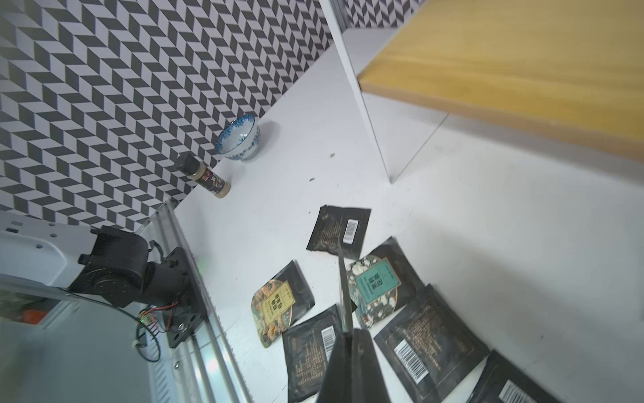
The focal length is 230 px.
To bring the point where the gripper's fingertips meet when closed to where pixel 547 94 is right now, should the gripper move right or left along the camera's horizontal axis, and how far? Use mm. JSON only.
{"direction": "right", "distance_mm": 123}

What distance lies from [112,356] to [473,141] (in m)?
0.68

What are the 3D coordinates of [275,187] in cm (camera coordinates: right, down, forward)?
(-12.6, -4.2, 44.9)

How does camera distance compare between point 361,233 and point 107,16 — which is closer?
point 361,233

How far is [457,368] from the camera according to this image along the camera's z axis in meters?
0.22

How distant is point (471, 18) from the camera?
0.648 ft

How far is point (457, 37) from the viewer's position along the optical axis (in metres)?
0.19

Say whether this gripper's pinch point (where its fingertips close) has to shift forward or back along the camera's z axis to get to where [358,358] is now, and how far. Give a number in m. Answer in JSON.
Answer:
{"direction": "back", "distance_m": 0.025}

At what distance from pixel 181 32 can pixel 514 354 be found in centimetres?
75.0

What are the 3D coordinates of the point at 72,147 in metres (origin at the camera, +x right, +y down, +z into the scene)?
(-0.546, -0.122, 0.461)

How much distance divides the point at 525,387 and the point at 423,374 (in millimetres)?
82

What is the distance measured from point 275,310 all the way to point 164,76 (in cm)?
53.9

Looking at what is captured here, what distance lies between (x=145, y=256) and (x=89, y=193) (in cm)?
31.6

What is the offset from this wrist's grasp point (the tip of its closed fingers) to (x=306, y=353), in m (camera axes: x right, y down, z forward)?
(-0.040, 0.111, 0.177)

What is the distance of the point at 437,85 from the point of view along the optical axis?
172 millimetres

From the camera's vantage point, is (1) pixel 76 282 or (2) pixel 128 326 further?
(2) pixel 128 326

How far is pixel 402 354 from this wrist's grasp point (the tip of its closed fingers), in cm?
18.2

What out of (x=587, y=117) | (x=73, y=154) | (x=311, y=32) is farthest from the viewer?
(x=311, y=32)

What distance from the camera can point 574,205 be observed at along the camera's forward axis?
247 mm

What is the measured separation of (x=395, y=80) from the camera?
19.7 cm

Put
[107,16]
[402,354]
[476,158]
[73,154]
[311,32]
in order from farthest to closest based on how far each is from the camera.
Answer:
[311,32]
[73,154]
[107,16]
[476,158]
[402,354]

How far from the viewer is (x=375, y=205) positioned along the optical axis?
1.114ft

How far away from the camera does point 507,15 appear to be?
0.18 meters

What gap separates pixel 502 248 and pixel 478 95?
0.17 metres

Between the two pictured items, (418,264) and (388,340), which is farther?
(418,264)

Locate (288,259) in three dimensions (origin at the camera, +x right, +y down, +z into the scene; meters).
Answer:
(-0.078, 0.071, 0.353)

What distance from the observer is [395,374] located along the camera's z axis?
23.3cm
